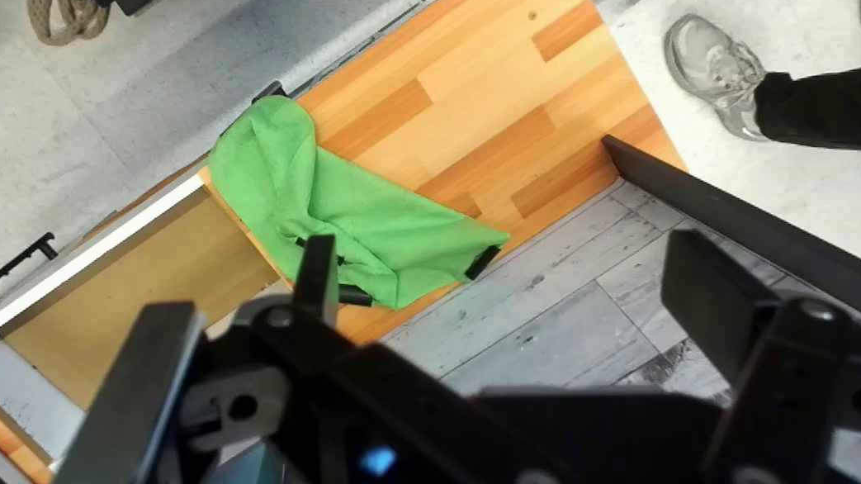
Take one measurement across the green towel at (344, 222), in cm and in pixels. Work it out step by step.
Physical size ≈ 26.3 cm
Edge pixels: (217, 143), (445, 285)
Size in the image = √((445 - 217)² + (285 - 143)²) = 269 px
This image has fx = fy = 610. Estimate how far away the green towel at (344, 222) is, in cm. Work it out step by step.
Distance = focal length × physical size / size in the image = 610 × 26.3 / 269 = 59.6 cm
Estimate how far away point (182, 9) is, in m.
1.084
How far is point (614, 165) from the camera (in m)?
0.587
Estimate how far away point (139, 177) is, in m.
1.165
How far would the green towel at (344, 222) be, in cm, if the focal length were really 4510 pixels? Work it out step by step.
Distance = focal length × physical size / size in the image = 4510 × 26.3 / 269 = 440.9 cm
